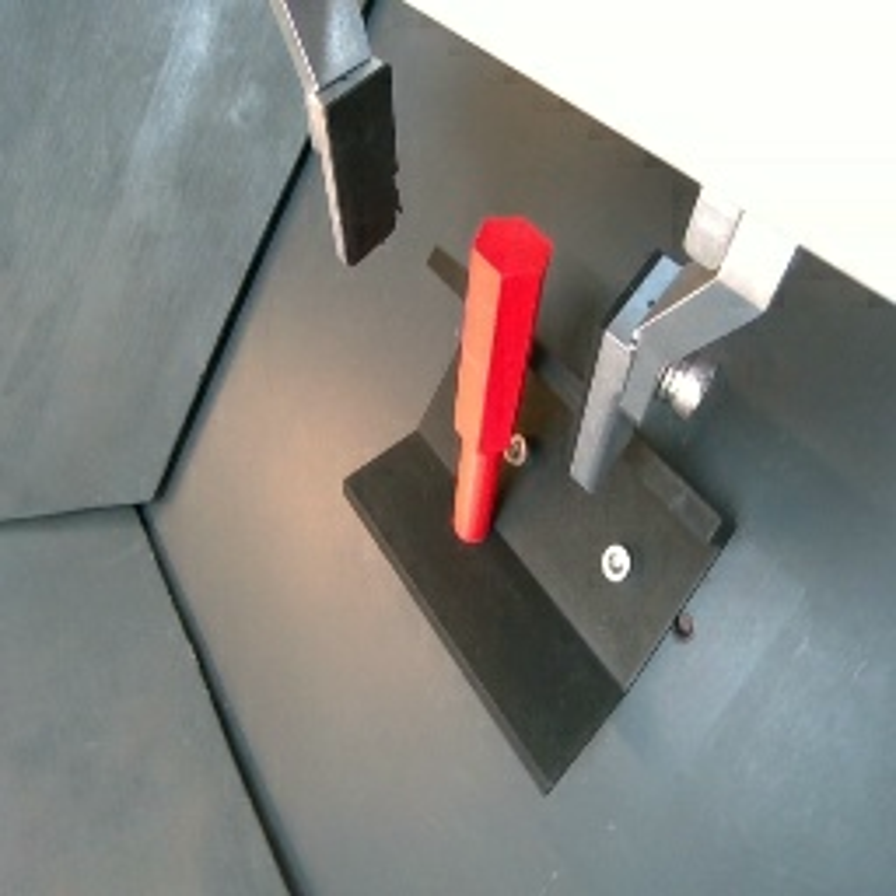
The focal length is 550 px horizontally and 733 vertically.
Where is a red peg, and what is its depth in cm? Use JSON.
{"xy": [509, 260], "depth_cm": 14.6}
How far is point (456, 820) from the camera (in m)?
0.230
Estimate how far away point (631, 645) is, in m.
0.192
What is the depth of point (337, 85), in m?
0.137
